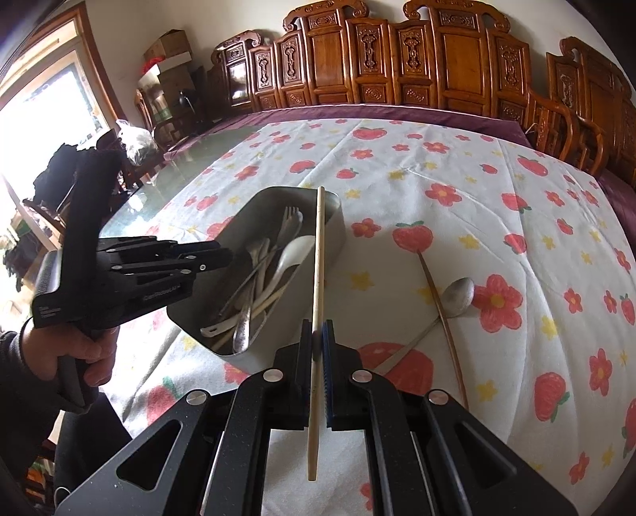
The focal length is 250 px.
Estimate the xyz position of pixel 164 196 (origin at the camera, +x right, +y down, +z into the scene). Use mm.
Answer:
(-406, -189, 542)

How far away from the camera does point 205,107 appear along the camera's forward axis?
1465 millimetres

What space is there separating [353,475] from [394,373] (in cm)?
9.4

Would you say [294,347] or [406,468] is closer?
[406,468]

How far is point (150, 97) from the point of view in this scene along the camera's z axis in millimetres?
1196

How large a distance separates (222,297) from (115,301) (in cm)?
17.2

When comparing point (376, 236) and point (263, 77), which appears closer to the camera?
point (376, 236)

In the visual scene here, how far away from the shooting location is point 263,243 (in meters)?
0.29

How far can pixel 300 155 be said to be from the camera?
47.6cm

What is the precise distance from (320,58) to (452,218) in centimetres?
129.3

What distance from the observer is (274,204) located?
0.32 meters

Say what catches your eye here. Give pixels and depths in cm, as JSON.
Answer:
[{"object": "dark chopstick", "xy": [436, 295], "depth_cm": 22.0}, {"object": "pale chopstick", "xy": [318, 254], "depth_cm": 15.1}, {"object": "tray", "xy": [246, 206], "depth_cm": 29.3}]

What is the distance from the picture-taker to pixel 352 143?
0.46 metres

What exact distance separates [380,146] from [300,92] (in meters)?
1.09

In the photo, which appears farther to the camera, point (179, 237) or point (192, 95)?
point (192, 95)

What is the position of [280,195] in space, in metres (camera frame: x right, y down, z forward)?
(-0.047, -0.094, 0.308)

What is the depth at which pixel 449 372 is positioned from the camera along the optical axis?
0.17m

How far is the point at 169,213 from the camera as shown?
0.46 metres
